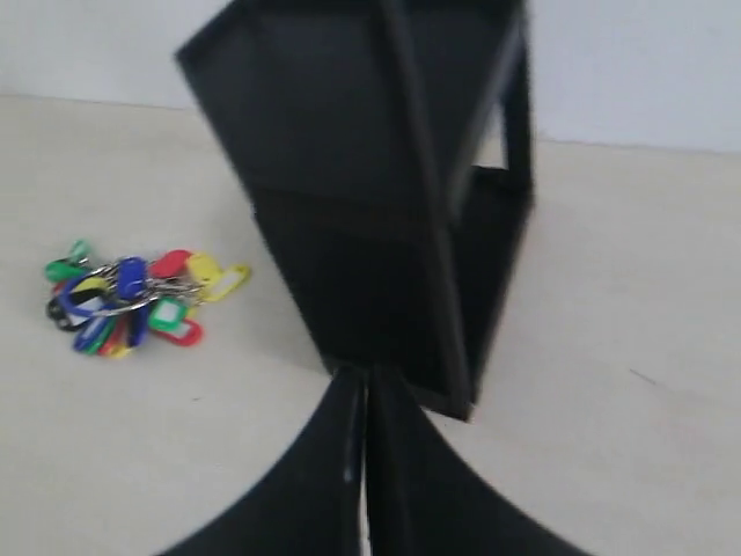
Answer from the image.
Lateral offset, tool tip to the rack located at (382, 197)? In inches, please. -> 0.3 in to the right.
Checking: how far is the rack located at (382, 197) from my camera right now? In inches, please. -> 10.4 in.
